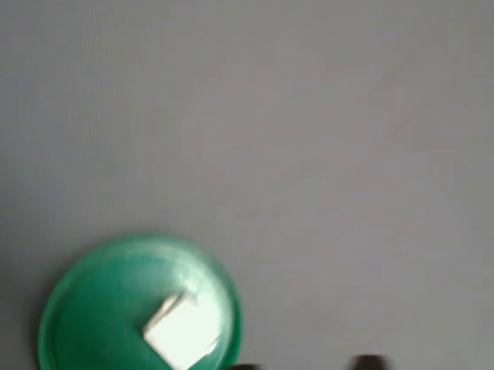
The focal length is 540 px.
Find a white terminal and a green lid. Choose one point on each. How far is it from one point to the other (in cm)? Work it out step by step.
White terminal: at (182, 333), depth: about 25.7 cm
Green lid: at (91, 336), depth: about 24.4 cm
Offset in the image plane: about 3.8 cm
Depth offset = 25.7 - 24.4 = 1.3 cm
Straight-line distance = sqrt(offset in the image plane^2 + depth offset^2) = sqrt(3.8^2 + 1.3^2) = 4.0 cm
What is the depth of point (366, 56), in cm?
27.7
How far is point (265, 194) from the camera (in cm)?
26.8
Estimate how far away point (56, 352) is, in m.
0.240
